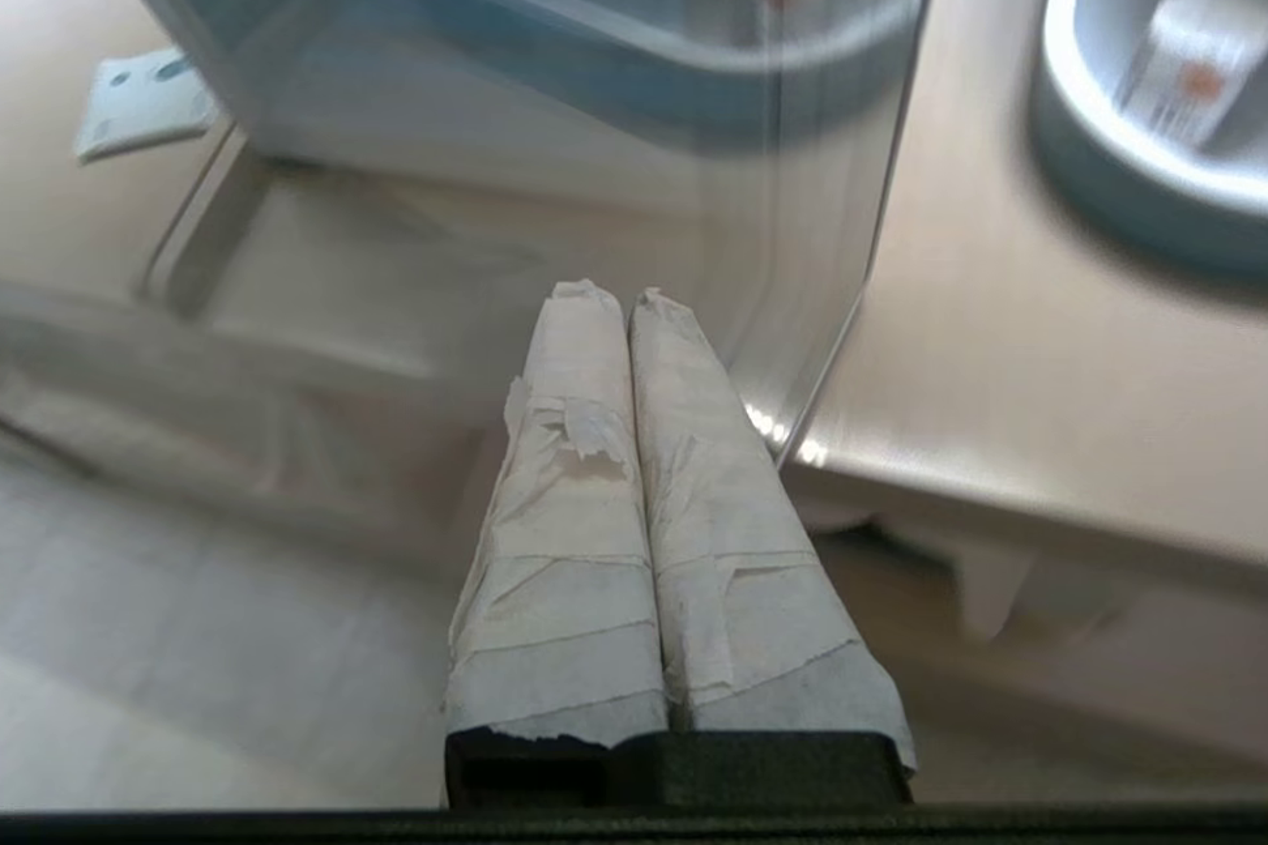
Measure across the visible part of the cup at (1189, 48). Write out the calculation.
Actual size ≈ 4.8 cm
Edges: (1150, 22), (1243, 85)
Apparent size = √((1243 - 1150)² + (85 - 22)²) = 112 px
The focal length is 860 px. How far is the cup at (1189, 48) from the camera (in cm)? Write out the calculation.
Distance from the camera = focal length · actual size / apparent size = 860 · 4.8 / 112 = 36.9 cm
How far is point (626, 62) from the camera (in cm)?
45.7
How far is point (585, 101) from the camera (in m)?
0.455
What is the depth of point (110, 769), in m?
1.327
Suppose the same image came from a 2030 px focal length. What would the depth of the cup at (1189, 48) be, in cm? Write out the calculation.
Distance from the camera = focal length · actual size / apparent size = 2030 · 4.8 / 112 = 87.0 cm
